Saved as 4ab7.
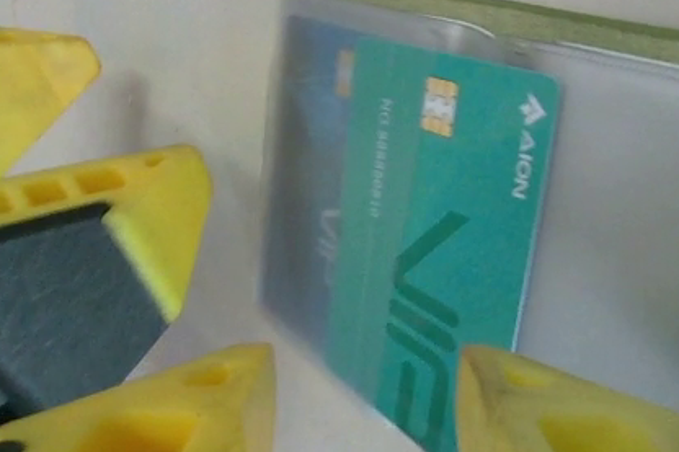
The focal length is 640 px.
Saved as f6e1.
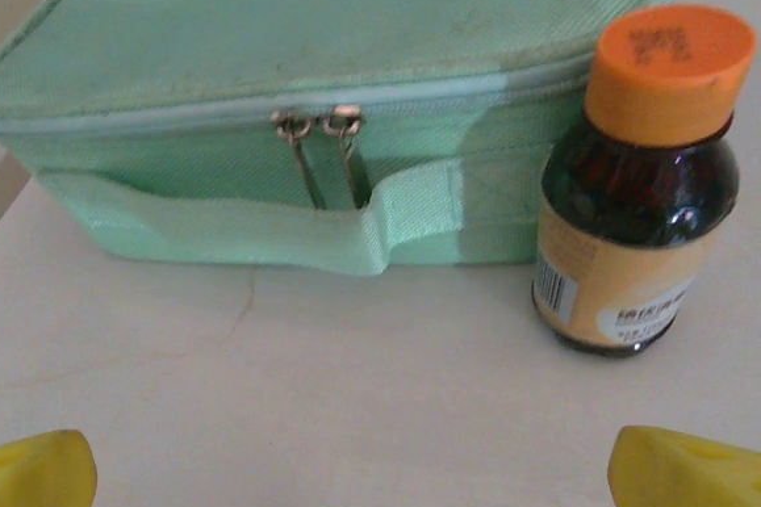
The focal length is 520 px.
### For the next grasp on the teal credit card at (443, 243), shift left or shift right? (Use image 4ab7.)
right

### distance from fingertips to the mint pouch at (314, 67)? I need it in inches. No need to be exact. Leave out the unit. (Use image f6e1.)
4

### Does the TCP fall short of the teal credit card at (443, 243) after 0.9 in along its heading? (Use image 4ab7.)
yes

